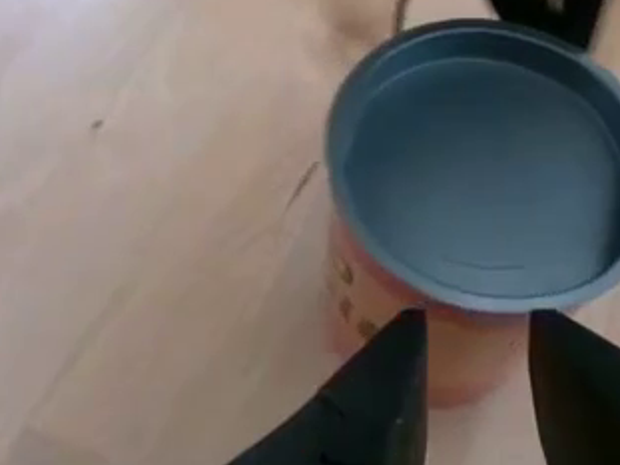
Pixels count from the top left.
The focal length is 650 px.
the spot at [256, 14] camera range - 0.323 m.
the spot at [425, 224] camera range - 0.121 m.
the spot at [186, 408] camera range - 0.226 m.
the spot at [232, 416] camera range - 0.224 m.
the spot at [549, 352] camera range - 0.091 m.
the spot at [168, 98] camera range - 0.294 m.
